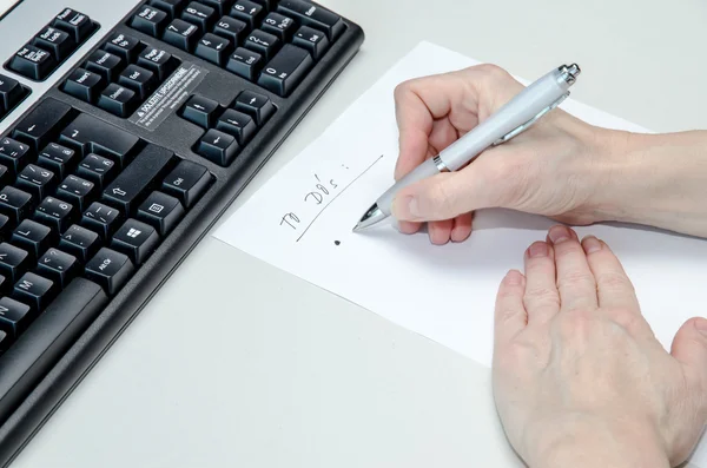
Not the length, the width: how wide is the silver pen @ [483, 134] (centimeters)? It's about 1.1 cm across.
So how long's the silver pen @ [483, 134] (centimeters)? Around 12.1 cm long.
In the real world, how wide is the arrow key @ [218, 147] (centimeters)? Close to 1.8 cm.
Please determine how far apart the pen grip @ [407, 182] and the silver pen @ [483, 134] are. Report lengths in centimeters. Roughly 4.3 cm in a straight line.
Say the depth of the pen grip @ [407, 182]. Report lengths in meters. 0.624 m from the camera.
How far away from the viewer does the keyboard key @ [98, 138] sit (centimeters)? Roughly 61.4 cm.
